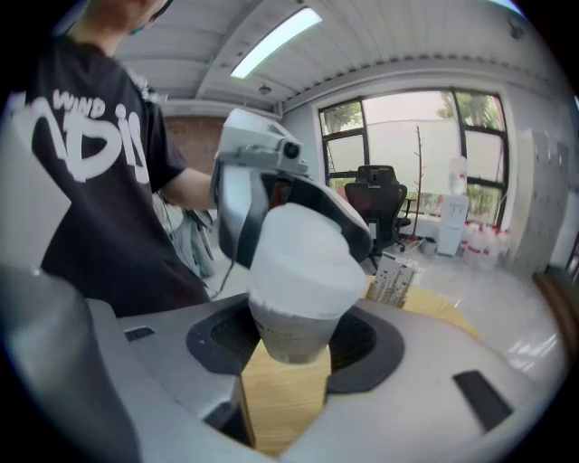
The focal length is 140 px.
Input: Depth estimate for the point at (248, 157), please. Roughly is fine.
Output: approx. 11 centimeters
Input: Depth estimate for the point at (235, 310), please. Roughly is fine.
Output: approx. 7 centimeters
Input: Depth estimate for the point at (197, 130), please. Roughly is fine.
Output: approx. 187 centimeters
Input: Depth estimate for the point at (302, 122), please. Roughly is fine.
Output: approx. 261 centimeters
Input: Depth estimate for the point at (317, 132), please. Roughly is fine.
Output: approx. 255 centimeters
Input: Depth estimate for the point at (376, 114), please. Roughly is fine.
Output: approx. 185 centimeters
